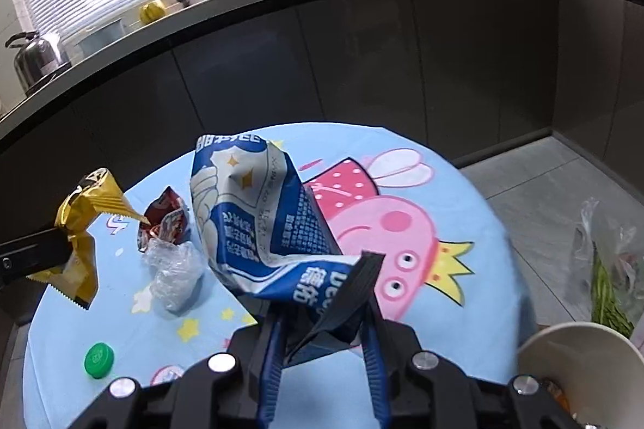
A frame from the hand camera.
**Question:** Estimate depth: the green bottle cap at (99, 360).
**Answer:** 24 centimetres.

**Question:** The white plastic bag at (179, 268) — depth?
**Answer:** 27 centimetres.

